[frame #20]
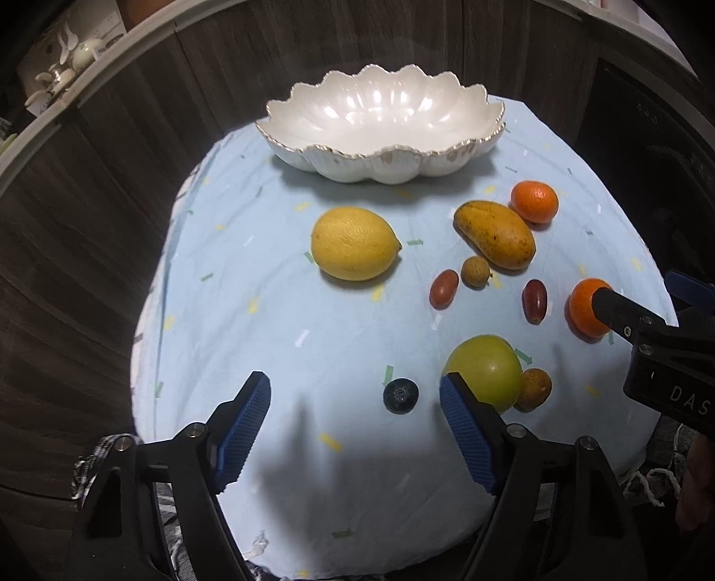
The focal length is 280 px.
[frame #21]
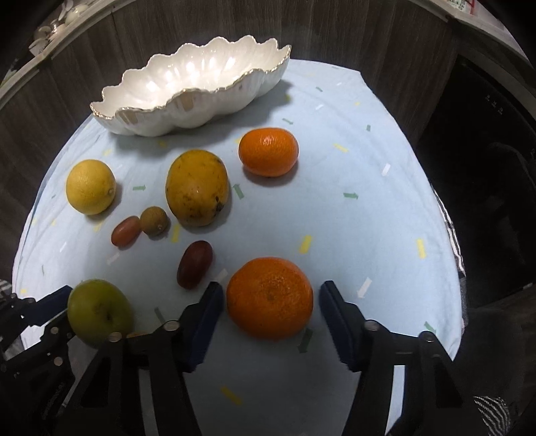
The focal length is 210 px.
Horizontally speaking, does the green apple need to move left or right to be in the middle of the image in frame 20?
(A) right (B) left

B

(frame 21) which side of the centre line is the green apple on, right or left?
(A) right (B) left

B

